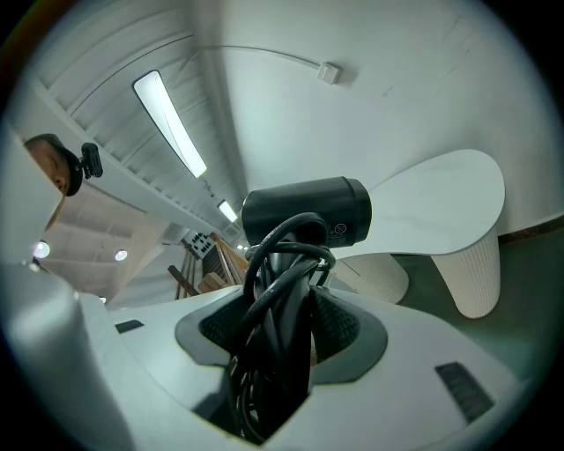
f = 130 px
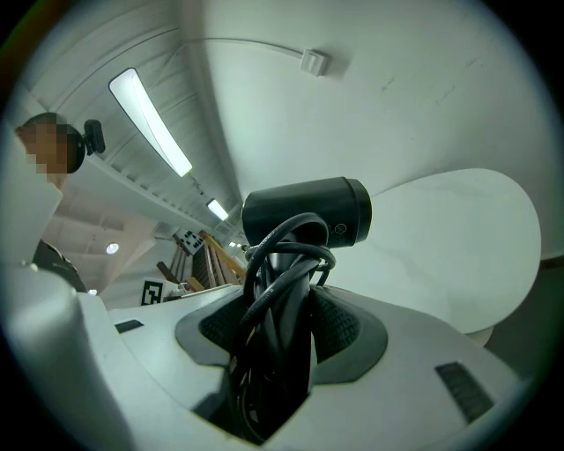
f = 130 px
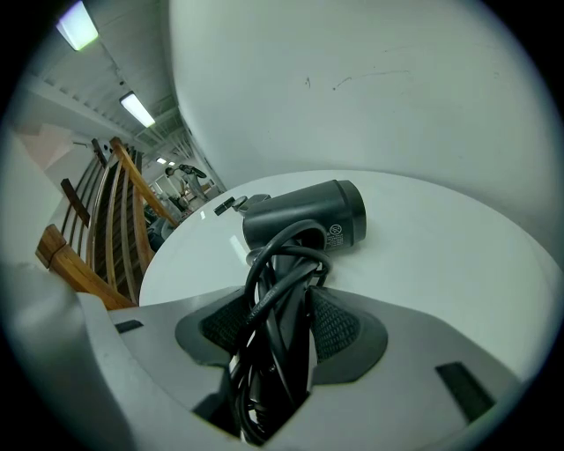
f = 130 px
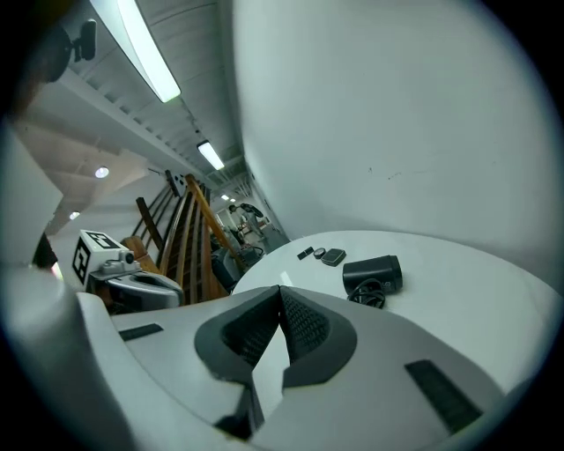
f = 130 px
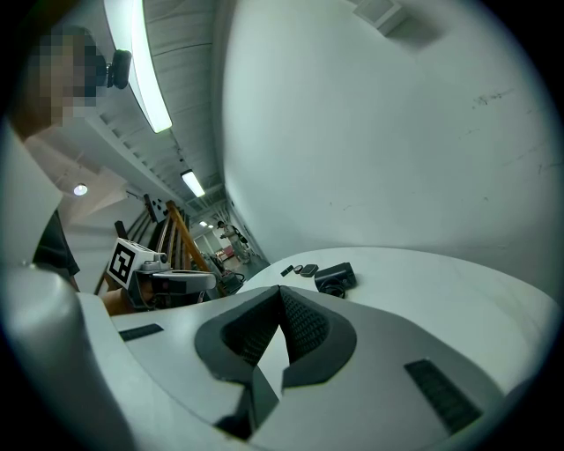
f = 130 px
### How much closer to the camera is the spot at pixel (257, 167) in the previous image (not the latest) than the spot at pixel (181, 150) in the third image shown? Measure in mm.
692

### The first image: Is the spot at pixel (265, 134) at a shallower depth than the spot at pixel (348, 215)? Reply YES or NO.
NO

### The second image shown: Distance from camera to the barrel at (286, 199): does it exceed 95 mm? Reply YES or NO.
YES

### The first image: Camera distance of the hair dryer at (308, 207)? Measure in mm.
121

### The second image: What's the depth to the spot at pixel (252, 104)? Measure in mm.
693

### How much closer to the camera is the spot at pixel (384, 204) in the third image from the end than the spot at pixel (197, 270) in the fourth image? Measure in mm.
1353

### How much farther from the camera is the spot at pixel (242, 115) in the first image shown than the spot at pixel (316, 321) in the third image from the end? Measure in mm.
938

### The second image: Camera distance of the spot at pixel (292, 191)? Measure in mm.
129

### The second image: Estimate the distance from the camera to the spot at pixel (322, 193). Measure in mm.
123

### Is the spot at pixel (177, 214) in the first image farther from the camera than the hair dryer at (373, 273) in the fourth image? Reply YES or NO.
YES

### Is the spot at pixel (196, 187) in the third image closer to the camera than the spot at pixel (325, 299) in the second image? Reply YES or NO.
NO

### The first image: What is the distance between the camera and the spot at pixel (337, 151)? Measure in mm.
771

